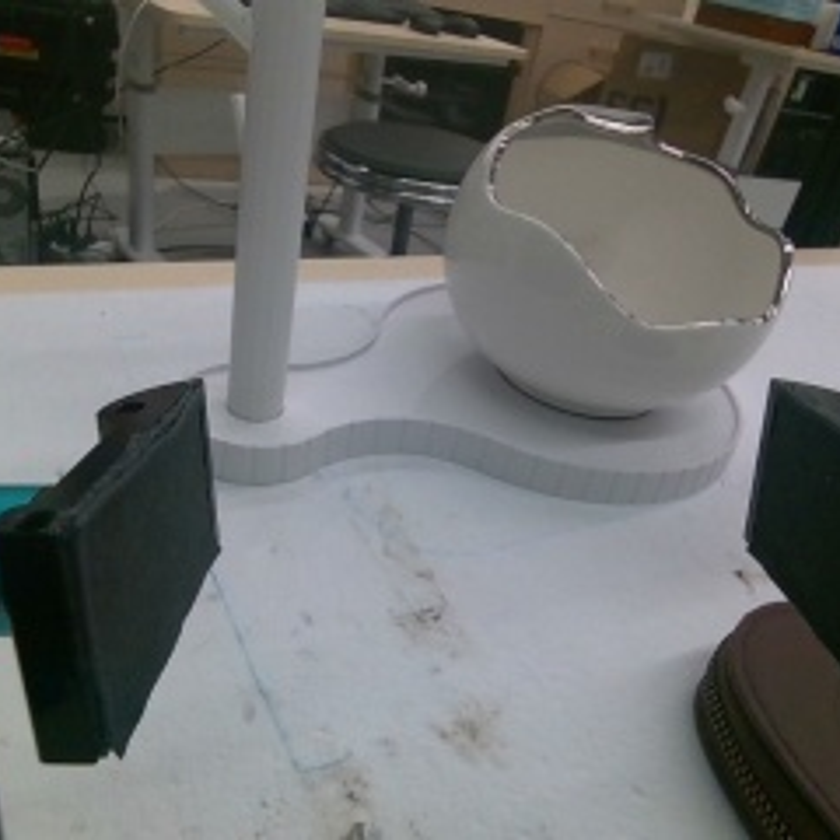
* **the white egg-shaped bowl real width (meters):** 0.125
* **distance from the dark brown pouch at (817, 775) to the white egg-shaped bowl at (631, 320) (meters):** 0.145
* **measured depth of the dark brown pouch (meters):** 0.169
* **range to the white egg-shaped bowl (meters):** 0.258
